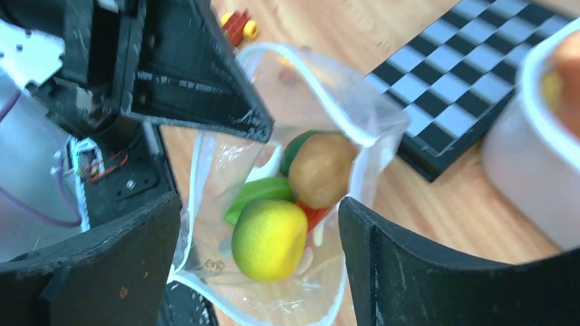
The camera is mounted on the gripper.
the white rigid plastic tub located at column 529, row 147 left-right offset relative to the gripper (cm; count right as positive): +24.7
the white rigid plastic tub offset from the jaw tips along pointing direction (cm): 11.4
